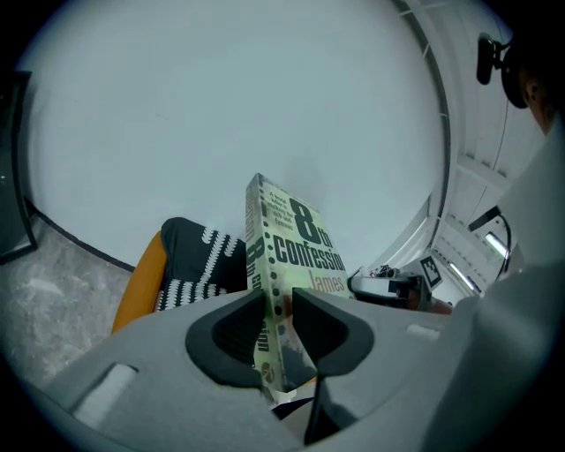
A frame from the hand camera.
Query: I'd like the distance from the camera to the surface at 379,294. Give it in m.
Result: Approximately 0.161m.
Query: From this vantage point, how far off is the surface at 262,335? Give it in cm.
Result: I'd estimate 10.2cm.
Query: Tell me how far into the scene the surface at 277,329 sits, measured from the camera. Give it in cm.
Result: I'd say 10.1cm.
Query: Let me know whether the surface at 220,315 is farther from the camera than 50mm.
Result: Yes.
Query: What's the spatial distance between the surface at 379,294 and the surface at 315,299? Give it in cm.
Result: Straight line: 15.2cm.
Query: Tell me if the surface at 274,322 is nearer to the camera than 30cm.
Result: Yes.
